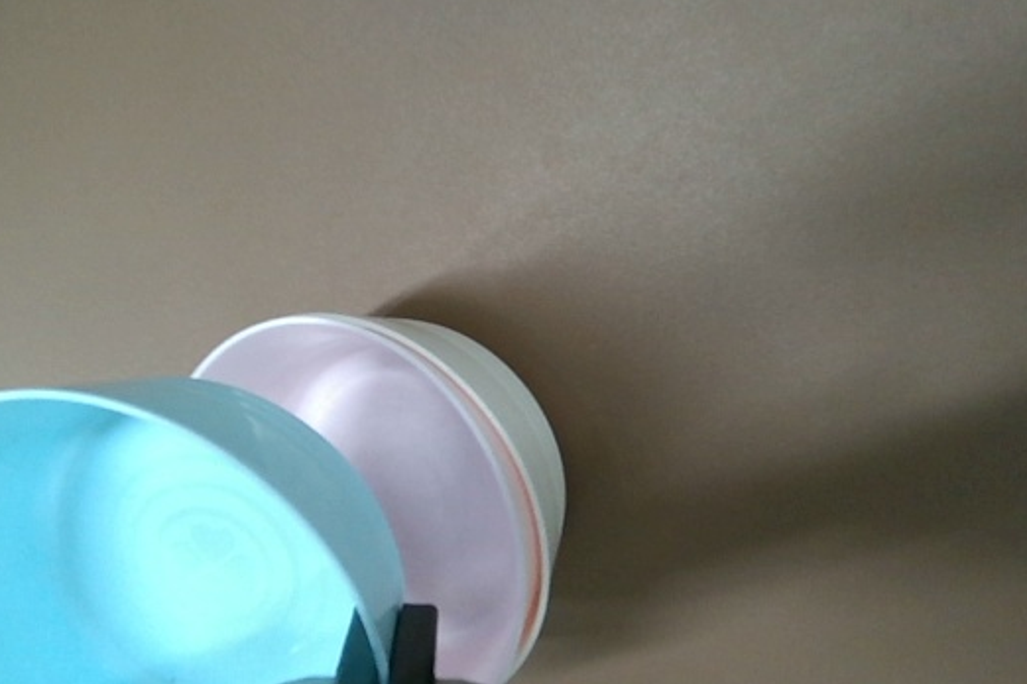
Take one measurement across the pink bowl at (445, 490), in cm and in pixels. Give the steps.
Actual size: about 10.0 cm
Edge pixels: (306, 314), (545, 604)
Apparent size = sqrt((545 - 306)^2 + (604 - 314)^2) = 376 px
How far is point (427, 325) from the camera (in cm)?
23.1
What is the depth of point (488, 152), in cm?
21.6
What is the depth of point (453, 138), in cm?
22.0
